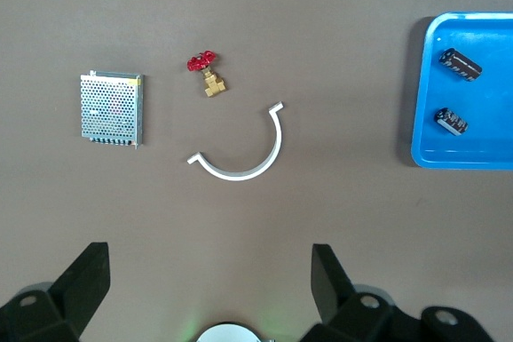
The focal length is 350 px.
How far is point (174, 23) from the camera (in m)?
0.60
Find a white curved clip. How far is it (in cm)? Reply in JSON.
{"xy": [251, 173], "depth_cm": 63.0}
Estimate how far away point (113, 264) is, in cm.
70.7
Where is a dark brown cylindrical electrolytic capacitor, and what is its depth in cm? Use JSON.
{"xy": [462, 66], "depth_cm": 56.8}
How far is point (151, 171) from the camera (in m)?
0.66
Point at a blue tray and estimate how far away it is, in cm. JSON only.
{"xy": [482, 35], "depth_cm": 58.3}
